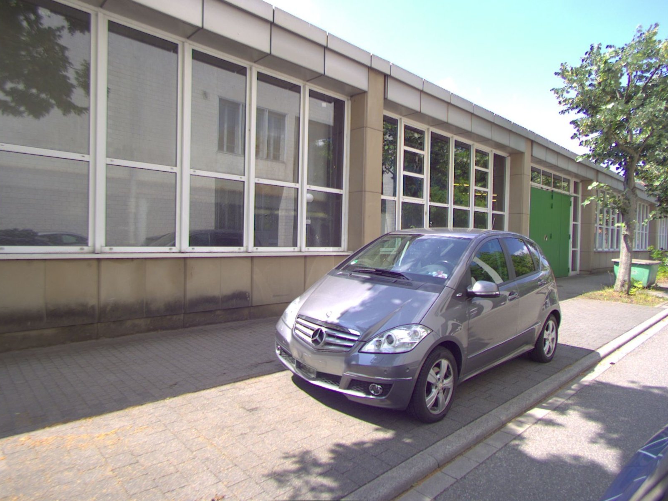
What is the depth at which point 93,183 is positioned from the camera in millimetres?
5330

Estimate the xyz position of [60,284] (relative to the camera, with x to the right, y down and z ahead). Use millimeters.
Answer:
(-3364, 407, 4976)

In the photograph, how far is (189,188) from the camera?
20.4ft

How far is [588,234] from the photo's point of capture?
63.0ft

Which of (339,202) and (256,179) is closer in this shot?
(256,179)

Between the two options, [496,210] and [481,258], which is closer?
[481,258]

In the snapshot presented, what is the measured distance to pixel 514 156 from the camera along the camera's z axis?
1389 centimetres

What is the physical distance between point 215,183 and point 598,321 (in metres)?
7.37

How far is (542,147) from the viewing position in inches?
572

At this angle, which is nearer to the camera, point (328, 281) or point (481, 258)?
point (328, 281)

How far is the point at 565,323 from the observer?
757cm

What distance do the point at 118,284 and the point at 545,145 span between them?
14.1 m

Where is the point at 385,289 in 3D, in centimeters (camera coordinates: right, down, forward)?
(46, 35, 383)

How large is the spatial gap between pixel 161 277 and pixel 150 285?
19cm

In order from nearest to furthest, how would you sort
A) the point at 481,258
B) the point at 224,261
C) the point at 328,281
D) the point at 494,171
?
the point at 328,281
the point at 481,258
the point at 224,261
the point at 494,171

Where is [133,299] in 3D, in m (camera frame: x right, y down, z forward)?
(-2.75, 0.64, 5.57)

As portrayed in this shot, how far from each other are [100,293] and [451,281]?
14.4ft

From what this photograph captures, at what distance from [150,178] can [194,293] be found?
1839 millimetres

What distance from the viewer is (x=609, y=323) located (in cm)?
777

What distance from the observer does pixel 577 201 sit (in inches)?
771

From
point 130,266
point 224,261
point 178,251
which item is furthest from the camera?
point 224,261

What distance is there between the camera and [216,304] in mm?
6471

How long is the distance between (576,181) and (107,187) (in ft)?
65.5
